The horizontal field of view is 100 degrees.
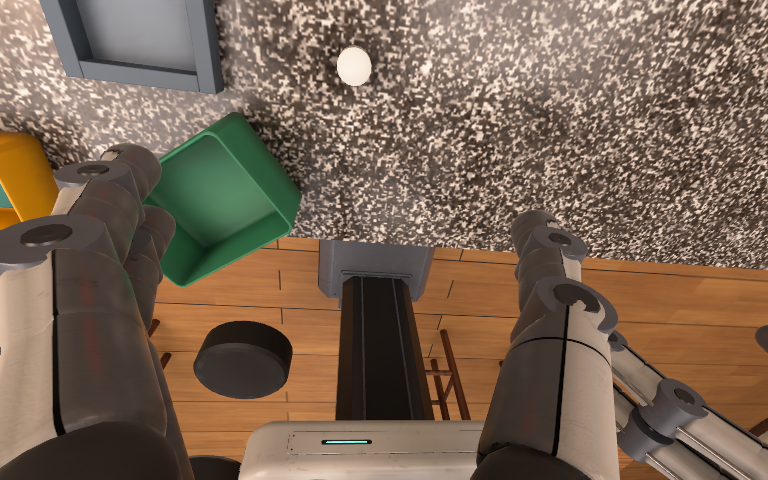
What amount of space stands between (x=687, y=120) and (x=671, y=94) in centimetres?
4.6

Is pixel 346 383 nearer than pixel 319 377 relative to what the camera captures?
Yes

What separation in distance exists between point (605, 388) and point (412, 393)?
94.3 cm

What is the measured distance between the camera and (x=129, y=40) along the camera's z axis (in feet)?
0.99

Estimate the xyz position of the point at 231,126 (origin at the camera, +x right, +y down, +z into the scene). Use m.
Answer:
(-0.146, -0.109, 0.311)

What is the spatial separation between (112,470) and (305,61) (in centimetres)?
35.8

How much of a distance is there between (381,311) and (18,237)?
113.3cm

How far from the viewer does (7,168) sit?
0.32 metres

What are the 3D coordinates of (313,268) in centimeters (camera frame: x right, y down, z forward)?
(-35.2, 14.2, 162.4)

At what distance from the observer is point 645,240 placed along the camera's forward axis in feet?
1.59

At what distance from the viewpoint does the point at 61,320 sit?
1.82 inches

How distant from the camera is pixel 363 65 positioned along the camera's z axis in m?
0.30

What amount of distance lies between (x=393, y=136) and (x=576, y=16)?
21.2 centimetres

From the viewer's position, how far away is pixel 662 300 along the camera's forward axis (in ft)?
6.36

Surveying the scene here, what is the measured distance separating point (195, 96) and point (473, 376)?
2.33m

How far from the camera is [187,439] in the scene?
2.43 meters

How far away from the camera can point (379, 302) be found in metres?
1.20

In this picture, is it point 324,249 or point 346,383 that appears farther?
point 324,249

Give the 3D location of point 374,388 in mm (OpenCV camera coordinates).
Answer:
(-27, 417, 912)

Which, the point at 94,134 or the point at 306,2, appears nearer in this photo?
the point at 306,2

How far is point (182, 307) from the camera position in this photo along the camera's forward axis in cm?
170.6

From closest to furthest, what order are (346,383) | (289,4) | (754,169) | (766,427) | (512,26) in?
(289,4), (512,26), (754,169), (346,383), (766,427)

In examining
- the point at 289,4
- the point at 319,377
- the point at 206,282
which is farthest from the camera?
the point at 319,377
